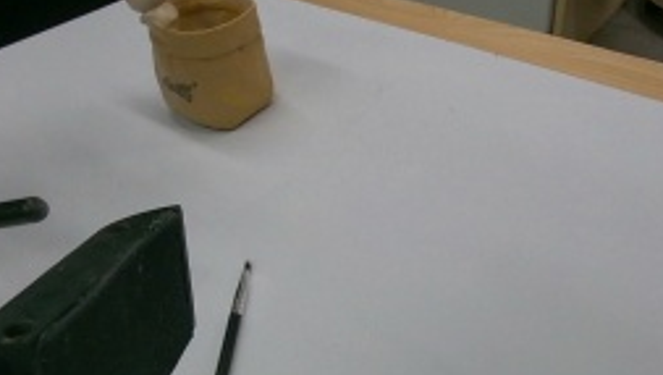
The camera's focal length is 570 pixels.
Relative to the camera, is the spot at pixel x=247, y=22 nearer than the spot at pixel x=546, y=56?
yes
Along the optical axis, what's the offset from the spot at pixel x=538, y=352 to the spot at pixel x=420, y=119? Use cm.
15.4 cm
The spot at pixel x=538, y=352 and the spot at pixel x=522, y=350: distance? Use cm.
0.7 cm
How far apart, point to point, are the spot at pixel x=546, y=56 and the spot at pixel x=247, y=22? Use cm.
26.6 cm
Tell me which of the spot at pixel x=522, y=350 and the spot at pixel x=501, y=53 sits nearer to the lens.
the spot at pixel x=522, y=350
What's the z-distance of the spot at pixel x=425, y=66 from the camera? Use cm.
46.1 cm
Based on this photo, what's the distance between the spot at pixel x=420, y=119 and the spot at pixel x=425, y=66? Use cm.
7.8 cm
